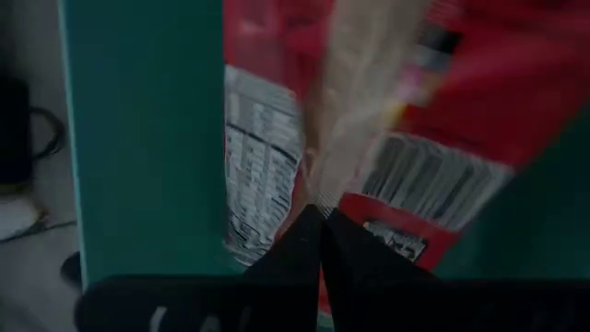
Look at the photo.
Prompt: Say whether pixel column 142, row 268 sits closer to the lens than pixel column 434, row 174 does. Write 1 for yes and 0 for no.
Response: 0

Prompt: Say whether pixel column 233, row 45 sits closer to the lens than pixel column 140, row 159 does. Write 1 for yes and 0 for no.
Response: 1

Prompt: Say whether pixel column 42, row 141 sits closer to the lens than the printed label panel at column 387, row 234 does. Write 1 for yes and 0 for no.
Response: 0

